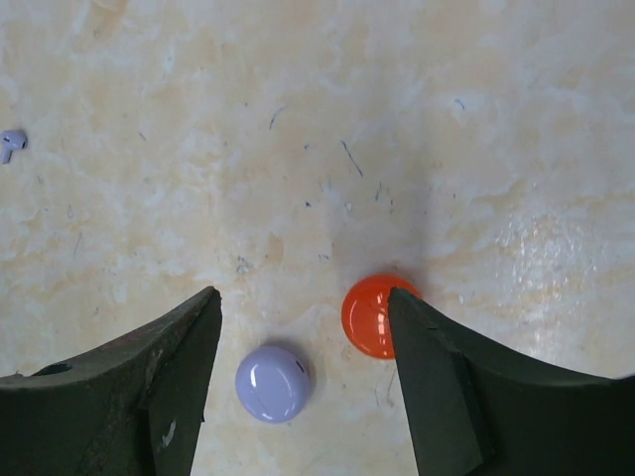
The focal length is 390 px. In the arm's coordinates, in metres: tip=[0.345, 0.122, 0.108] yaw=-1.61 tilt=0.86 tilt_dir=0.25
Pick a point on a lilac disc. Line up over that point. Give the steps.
Lilac disc: pixel (272, 379)
Where the gripper would land: (358, 265)
Offset right in the image ≈ -0.050 m
Offset up in the image ≈ -0.071 m
Image right, in the arm's axes = (cos(yaw), sin(yaw)) = (cos(-1.61), sin(-1.61)) = (-0.039, -0.999)
Image up, in the arm's axes = (-sin(yaw), cos(yaw)) = (0.999, -0.039)
Move = offset right · image right + offset up · image up = -0.050 · (-0.039, -0.999) + (-0.071) · (0.999, -0.039) = (-0.069, 0.053) m
Goal = tip + move = (0.345, 0.122) + (-0.069, 0.053) = (0.276, 0.175) m
Length of the move = √((-0.069)² + 0.053²) = 0.087 m
Lined up before the move (within 0.02 m)? 0.087 ≥ 0.02, so no
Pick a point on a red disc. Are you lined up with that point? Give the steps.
Red disc: pixel (364, 307)
Where the gripper would land: (358, 265)
Offset right in the image ≈ 0.007 m
Offset up in the image ≈ -0.022 m
Image right, in the arm's axes = (cos(yaw), sin(yaw)) = (cos(-1.61), sin(-1.61)) = (-0.039, -0.999)
Image up, in the arm's axes = (-sin(yaw), cos(yaw)) = (0.999, -0.039)
Move = offset right · image right + offset up · image up = 0.007 · (-0.039, -0.999) + (-0.022) · (0.999, -0.039) = (-0.022, -0.006) m
Goal = tip + move = (0.345, 0.122) + (-0.022, -0.006) = (0.323, 0.116) m
Length of the move = √((-0.022)² + (-0.006)²) = 0.023 m
Lined up (within 0.02 m)? 0.023 ≥ 0.02, so no
